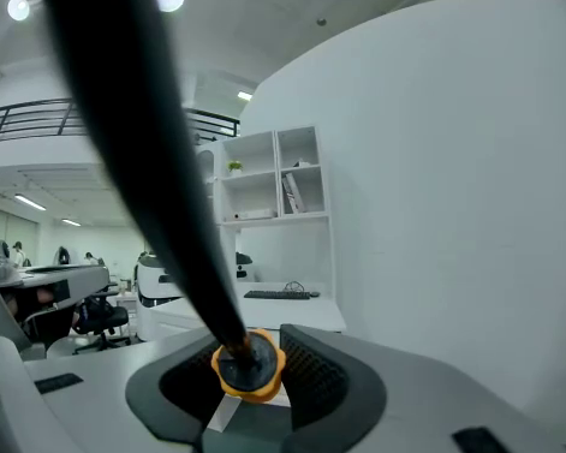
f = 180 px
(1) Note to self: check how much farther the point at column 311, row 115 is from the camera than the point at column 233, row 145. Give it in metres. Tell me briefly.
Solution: About 0.21 meters.
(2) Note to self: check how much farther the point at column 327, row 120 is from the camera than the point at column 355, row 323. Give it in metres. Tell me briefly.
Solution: About 0.28 meters.
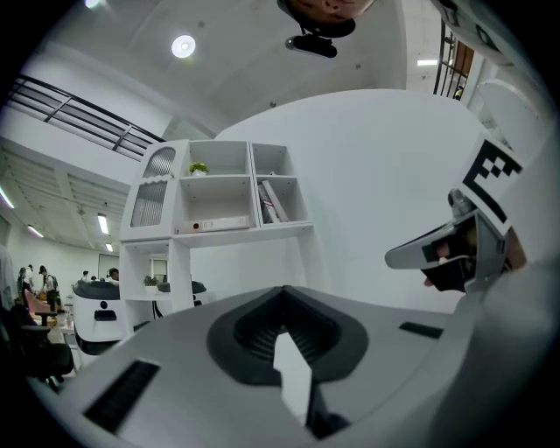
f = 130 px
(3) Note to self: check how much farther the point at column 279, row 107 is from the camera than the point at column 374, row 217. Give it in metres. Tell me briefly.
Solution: About 0.65 meters.
